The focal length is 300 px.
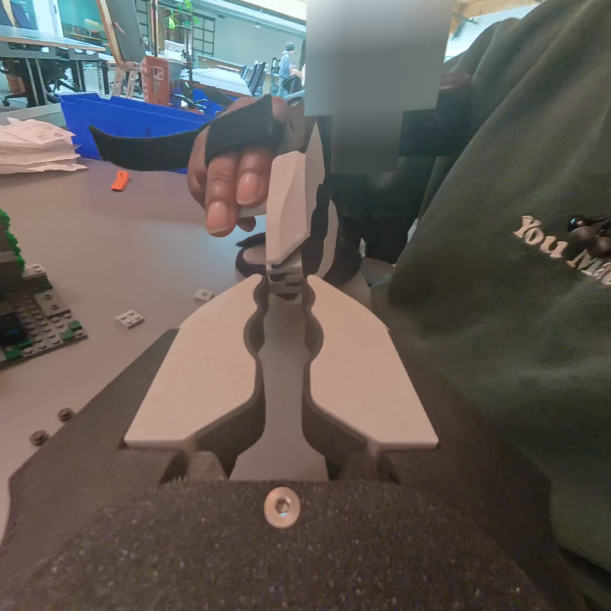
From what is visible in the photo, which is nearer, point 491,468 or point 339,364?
point 491,468

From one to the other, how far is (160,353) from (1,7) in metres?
5.346

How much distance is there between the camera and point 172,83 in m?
0.910

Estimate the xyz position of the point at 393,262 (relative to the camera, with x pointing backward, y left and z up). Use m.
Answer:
(-0.505, -0.143, 0.071)

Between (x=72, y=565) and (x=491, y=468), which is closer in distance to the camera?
(x=72, y=565)

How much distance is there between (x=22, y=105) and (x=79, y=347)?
16.002 feet

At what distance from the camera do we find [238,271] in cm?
35.9

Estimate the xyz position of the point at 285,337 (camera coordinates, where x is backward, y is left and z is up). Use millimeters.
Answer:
(-288, 21, -30)

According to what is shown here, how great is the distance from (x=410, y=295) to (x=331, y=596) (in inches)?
11.37

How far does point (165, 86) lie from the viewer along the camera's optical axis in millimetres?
870

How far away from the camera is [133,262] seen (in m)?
0.321

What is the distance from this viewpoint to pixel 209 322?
95mm

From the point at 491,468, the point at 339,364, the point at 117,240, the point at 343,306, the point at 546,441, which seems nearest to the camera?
the point at 491,468

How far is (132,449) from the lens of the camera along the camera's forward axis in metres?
0.060

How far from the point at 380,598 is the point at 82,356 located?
248mm

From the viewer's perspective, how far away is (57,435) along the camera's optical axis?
0.198 feet

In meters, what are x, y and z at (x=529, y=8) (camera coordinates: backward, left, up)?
(-4.733, -3.400, 4.540)

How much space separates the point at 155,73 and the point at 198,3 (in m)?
6.033

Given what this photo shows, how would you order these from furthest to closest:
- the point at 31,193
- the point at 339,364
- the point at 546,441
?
the point at 31,193 → the point at 546,441 → the point at 339,364

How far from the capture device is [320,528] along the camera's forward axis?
48mm

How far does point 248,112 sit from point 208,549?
0.173m

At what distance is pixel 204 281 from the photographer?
1.068 feet

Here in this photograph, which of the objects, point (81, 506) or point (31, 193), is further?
point (31, 193)
